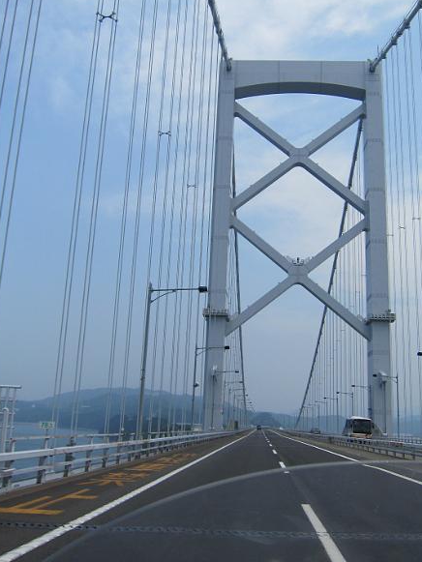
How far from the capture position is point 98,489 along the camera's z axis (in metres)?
11.6

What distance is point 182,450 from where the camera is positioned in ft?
98.3

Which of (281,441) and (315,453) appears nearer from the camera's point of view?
(315,453)

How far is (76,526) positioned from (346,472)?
35.2 feet

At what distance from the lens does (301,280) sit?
46.7m

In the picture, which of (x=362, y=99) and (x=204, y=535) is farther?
(x=362, y=99)

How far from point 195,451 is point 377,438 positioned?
14.7 meters

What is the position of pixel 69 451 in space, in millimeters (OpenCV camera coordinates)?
(-2809, 3374, 13145)

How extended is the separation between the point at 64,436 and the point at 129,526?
20.5ft

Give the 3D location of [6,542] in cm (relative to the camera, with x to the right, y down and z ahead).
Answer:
(-200, 255, 652)

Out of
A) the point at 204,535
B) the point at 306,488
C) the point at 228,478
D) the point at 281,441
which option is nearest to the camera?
the point at 204,535

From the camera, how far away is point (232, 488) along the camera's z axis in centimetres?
1218

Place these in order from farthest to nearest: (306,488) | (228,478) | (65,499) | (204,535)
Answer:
1. (228,478)
2. (306,488)
3. (65,499)
4. (204,535)

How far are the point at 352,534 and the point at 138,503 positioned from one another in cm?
364

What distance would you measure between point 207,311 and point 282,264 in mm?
6454

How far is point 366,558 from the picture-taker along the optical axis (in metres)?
5.97

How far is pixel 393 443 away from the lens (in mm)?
32864

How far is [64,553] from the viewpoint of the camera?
6018 mm

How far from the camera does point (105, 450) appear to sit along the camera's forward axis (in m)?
18.1

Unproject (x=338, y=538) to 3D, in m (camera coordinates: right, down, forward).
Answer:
(1.35, 2.73, 7.00)

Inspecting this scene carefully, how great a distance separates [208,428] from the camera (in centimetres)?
4699

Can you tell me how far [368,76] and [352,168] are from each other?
19919 millimetres

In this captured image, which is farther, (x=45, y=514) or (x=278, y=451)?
(x=278, y=451)
